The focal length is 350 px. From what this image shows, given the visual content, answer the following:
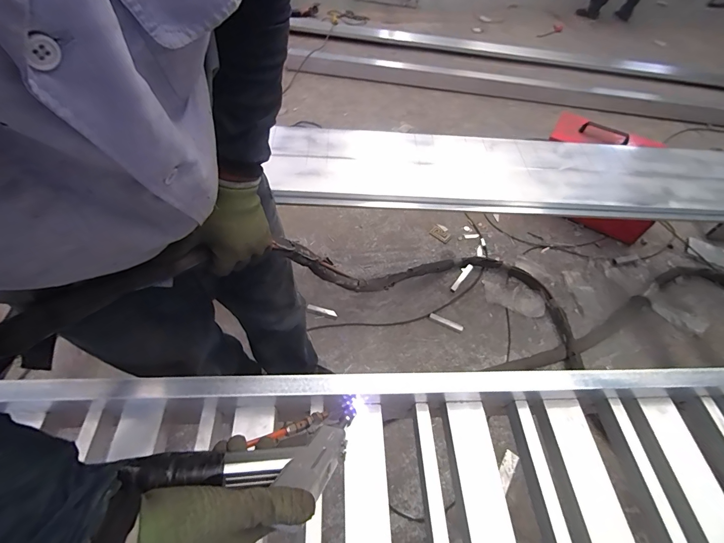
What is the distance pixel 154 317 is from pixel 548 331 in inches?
50.79

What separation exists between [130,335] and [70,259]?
0.982ft

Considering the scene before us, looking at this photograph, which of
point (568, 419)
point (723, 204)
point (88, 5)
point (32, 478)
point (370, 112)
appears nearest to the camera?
point (88, 5)

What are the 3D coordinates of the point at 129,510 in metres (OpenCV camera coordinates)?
(-0.185, 0.190, 0.279)

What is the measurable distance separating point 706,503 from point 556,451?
20.4 centimetres

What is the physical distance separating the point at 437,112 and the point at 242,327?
6.015 feet

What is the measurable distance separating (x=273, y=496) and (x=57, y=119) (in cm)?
30.8

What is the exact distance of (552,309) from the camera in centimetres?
135.0

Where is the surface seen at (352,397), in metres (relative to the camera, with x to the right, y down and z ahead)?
(-0.016, 0.198, 0.553)

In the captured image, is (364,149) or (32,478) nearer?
(32,478)

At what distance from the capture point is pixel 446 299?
1.397 meters

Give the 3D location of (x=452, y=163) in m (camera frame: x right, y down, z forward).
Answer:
(0.285, -0.343, 1.108)

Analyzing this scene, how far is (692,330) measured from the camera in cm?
134.4

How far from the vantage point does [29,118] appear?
6.52 inches

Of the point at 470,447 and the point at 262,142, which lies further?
the point at 470,447

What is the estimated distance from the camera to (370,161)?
1100mm

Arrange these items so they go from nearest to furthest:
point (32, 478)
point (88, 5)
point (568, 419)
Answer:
point (88, 5) → point (32, 478) → point (568, 419)

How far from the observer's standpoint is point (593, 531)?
475 millimetres

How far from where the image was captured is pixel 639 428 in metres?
0.569

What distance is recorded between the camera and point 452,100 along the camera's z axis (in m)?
2.152

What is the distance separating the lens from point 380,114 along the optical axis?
7.065ft

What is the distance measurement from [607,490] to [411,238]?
1.155 metres

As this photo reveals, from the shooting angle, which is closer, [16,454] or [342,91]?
[16,454]
